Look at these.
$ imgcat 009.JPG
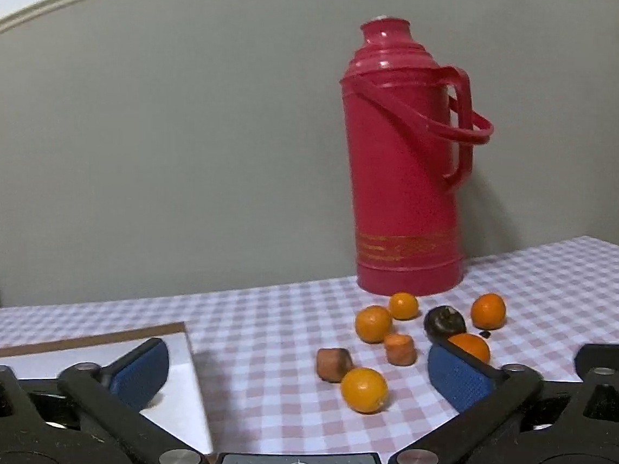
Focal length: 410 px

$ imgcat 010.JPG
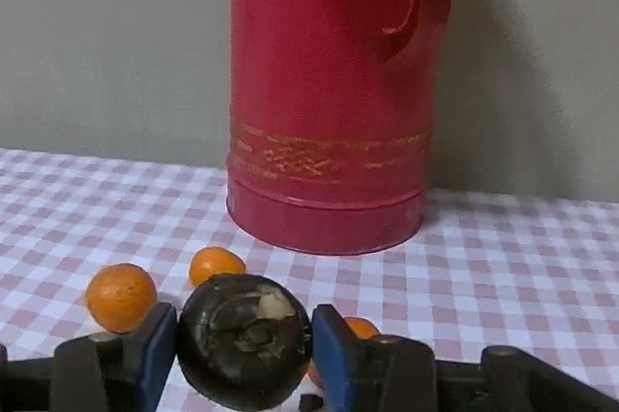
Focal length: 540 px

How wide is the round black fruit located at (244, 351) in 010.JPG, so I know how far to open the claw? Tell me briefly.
It measures about 35 mm.

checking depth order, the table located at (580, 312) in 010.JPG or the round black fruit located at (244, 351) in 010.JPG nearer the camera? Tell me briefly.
The round black fruit is closest.

